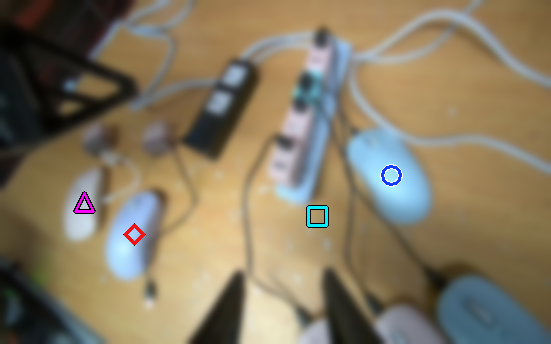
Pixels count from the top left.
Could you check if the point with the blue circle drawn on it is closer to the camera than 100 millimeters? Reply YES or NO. NO
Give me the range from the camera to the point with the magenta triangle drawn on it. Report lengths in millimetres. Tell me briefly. 299 millimeters.
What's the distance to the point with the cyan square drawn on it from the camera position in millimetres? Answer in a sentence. It's 237 millimeters away.
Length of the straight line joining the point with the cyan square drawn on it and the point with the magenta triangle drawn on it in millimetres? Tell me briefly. Estimated: 356 millimeters.
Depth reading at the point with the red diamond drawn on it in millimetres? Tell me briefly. Around 252 millimeters.
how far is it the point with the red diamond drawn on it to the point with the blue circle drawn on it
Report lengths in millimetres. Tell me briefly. Roughly 319 millimeters.
